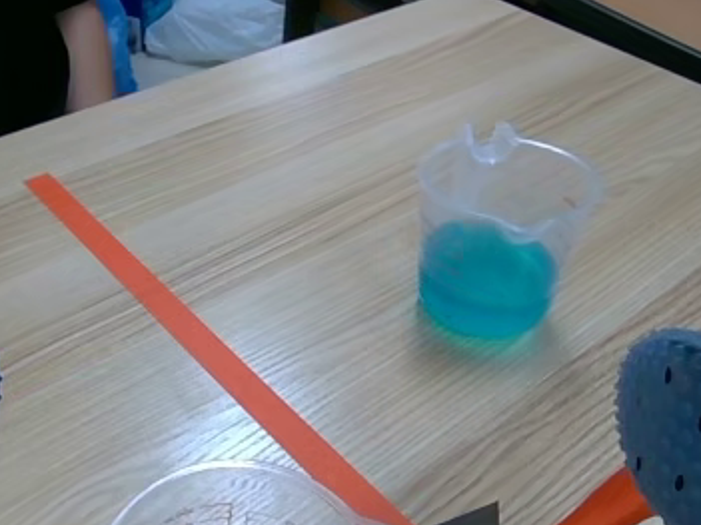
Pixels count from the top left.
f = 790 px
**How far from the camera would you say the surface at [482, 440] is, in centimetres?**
The camera is separated from the surface at [482, 440] by 40.1 cm.

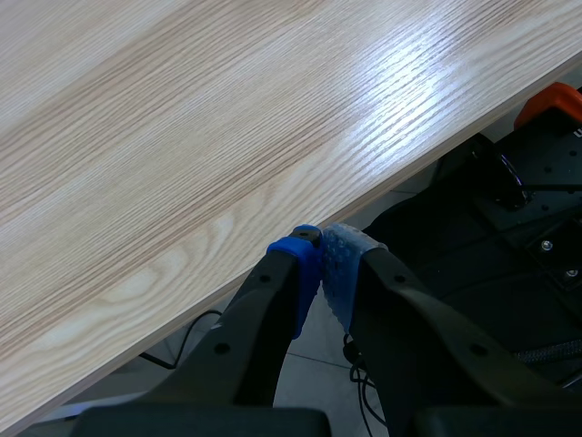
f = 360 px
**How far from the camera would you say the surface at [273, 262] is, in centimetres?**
The camera is separated from the surface at [273, 262] by 9.9 cm.

